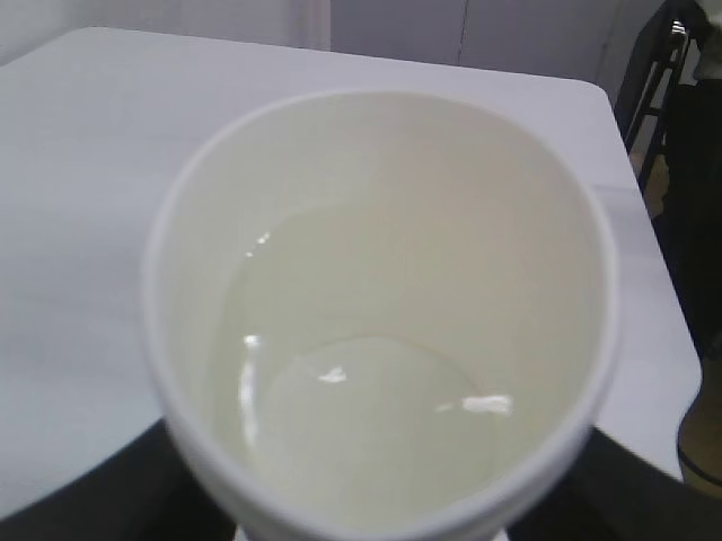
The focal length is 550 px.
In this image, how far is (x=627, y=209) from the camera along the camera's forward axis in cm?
38.6

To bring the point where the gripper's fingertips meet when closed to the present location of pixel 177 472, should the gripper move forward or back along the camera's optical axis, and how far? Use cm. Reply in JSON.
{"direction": "back", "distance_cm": 4.4}

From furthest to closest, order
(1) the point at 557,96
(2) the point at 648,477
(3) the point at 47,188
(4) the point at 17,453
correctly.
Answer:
1. (1) the point at 557,96
2. (3) the point at 47,188
3. (4) the point at 17,453
4. (2) the point at 648,477

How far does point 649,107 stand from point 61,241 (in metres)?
1.043

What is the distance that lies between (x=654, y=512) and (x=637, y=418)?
0.213 meters

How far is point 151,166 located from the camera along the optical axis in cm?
41.2

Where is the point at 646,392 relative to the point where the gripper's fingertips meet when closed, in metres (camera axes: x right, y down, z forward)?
(0.132, 0.035, 0.143)

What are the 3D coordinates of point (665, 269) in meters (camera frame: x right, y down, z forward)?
(0.183, 0.011, 0.336)

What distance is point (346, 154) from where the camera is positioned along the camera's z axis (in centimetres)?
10.9

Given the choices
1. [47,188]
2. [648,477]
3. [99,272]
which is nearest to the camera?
[648,477]

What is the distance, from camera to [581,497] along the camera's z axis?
0.069 metres

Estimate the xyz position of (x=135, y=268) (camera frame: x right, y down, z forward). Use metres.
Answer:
(-0.130, 0.010, 0.321)

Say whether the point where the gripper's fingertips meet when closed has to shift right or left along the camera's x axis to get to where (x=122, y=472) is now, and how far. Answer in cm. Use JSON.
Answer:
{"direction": "left", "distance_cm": 3.5}

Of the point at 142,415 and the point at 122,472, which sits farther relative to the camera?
the point at 142,415

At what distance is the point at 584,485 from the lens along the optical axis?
71 mm

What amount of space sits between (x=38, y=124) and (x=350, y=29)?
4.123 ft

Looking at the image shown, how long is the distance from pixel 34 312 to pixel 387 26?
1.425m

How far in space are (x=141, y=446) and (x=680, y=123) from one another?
1116mm

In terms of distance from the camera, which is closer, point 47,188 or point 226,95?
point 47,188

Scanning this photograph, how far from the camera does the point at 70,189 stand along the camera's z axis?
0.383 metres

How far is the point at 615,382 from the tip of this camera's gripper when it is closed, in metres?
0.193

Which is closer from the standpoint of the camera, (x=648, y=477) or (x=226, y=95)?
(x=648, y=477)

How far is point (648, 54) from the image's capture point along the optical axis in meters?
0.938

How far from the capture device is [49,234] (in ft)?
1.126

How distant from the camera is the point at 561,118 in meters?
0.498

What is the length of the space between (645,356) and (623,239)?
0.101m

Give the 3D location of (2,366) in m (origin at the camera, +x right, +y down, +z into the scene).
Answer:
(-0.169, 0.054, 0.264)
